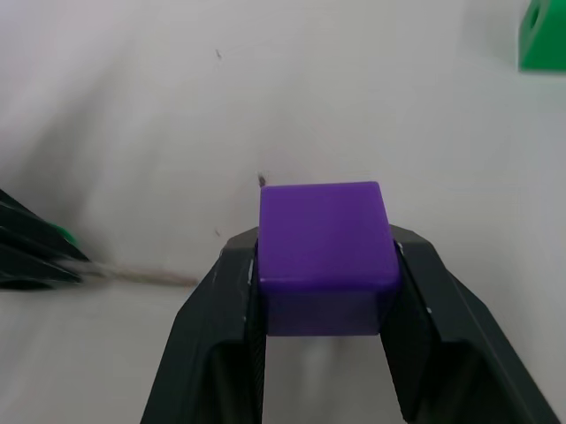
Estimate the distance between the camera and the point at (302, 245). 7.3cm from the camera.
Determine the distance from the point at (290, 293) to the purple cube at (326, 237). The distance is about 1.4cm.
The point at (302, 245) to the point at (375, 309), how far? approx 2.1cm
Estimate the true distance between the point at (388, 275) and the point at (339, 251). roughly 1.1cm
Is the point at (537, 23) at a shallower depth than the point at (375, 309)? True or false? False
